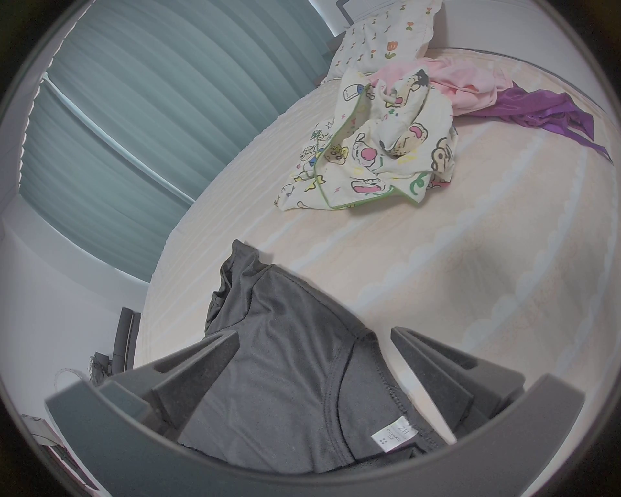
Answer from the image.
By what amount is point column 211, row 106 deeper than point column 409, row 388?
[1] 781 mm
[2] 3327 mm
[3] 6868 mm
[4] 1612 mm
1
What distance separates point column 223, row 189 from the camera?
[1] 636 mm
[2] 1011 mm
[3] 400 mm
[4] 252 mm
1
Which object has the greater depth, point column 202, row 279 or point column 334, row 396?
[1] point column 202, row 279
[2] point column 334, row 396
1
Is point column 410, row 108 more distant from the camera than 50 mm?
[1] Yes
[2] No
1
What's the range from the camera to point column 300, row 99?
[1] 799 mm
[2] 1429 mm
1
